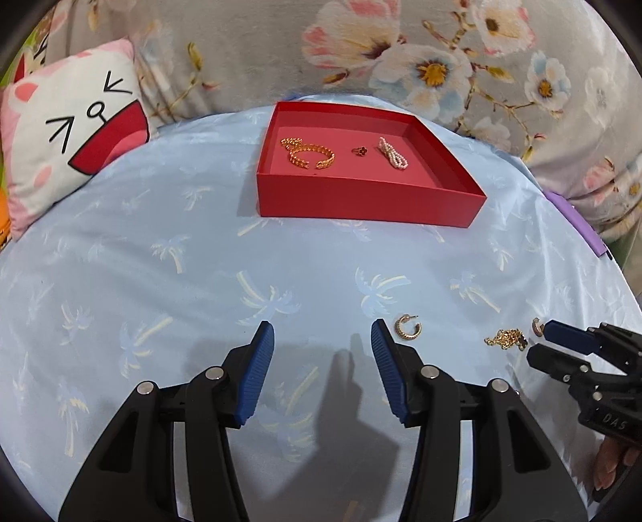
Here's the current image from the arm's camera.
[INFO] the grey floral blanket seen at 361,52 compared to the black clover pendant seen at 523,340, nearer: the black clover pendant
[INFO] the red tray seen at 361,201 distance from viewpoint: 222mm
[INFO] pixel 184,147 depth value: 326mm
[INFO] pixel 293,362 camera distance: 133mm
